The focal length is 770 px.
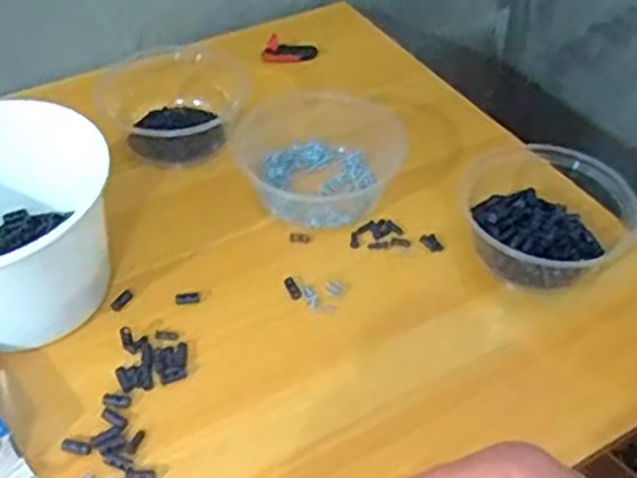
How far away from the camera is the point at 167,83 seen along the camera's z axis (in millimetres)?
728

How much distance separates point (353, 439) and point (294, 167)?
26.5 cm

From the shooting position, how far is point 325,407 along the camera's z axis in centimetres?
52.3

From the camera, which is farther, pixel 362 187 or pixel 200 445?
pixel 362 187

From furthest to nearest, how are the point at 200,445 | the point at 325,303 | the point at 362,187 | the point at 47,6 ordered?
the point at 47,6 → the point at 362,187 → the point at 325,303 → the point at 200,445

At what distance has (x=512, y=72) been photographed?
110.2 centimetres

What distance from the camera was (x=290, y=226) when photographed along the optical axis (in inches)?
24.81

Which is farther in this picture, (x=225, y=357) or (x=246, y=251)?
(x=246, y=251)

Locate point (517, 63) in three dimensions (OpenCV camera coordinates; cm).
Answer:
(28.2, -24.9, 109.2)

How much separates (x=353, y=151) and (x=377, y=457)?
28.2 cm

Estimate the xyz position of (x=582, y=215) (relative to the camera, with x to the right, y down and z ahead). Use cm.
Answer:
(22.6, -2.0, 65.8)

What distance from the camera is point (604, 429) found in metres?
0.537

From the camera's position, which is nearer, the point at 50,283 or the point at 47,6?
the point at 50,283

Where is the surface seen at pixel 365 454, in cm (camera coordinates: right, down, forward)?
(3.1, 14.2, 50.7)

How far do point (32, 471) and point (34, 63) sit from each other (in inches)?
18.42

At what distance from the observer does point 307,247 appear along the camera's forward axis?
0.615 metres

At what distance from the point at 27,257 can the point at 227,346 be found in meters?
0.150

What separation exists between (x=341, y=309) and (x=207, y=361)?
0.107 meters

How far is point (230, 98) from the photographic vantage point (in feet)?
2.379

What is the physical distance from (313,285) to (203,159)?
179 millimetres

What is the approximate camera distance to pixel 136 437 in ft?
1.633

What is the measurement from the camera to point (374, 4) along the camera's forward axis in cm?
95.4

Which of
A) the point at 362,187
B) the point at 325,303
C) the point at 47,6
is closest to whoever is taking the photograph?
the point at 325,303
